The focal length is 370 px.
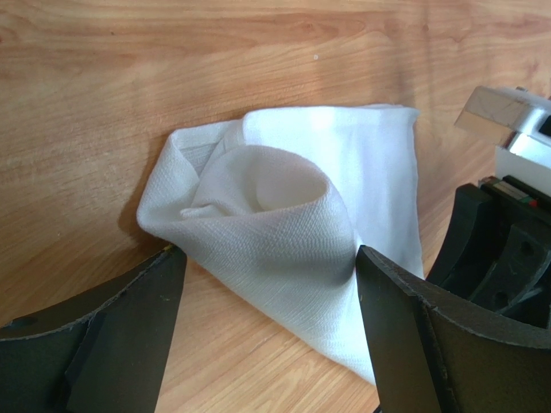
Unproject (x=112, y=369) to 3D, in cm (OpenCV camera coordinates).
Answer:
(-3.7, 3.7, 8.4)

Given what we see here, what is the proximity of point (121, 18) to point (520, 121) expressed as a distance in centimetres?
17.1

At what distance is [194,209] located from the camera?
0.485 feet

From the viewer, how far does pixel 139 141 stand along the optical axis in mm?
139

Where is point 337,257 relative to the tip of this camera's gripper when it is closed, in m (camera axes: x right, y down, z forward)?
(0.026, -0.001, -0.009)

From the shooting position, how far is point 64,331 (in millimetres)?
66

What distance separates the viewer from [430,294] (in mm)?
96

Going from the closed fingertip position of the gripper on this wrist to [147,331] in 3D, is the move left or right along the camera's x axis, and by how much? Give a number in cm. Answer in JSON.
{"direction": "left", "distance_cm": 3.5}

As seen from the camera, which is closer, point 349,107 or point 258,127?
point 258,127

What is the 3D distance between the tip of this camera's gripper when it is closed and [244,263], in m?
0.015

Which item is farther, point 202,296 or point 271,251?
point 202,296

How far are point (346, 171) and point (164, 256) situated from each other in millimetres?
132

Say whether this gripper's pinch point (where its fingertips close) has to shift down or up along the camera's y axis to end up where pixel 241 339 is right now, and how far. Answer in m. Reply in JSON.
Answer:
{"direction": "down", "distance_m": 0.045}

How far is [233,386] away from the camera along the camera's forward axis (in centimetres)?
18.0

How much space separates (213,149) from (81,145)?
53 millimetres

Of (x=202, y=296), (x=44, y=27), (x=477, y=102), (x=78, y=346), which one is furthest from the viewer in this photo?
(x=477, y=102)

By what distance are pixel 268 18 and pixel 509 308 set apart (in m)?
0.196

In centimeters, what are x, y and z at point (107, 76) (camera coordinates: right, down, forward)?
(-5.9, -4.6, 12.9)

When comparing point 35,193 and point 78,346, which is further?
point 35,193

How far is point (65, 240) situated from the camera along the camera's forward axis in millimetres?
124

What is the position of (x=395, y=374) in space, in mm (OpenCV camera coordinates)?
(33, 47, 103)

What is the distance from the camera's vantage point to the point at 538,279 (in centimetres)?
18.8

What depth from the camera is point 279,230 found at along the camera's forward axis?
130 millimetres

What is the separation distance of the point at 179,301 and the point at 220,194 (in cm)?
4.9

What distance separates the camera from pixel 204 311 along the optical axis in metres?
0.165

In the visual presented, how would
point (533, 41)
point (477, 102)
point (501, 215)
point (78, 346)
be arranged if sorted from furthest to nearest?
point (533, 41) > point (501, 215) > point (477, 102) > point (78, 346)
